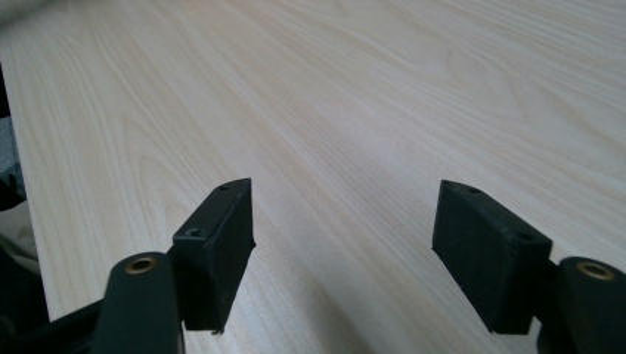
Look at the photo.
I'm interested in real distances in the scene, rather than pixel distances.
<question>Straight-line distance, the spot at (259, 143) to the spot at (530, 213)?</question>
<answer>13.3 cm</answer>
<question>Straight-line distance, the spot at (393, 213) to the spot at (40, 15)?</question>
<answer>40.3 cm</answer>
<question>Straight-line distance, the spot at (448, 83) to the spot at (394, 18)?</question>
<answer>7.1 cm</answer>
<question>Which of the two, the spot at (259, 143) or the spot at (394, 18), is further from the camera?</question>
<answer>The spot at (394, 18)</answer>
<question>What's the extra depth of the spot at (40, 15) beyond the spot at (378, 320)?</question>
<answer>20.4 cm</answer>
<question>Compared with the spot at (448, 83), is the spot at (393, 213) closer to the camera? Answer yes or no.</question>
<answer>Yes</answer>
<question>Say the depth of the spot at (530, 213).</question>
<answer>13.1 cm</answer>
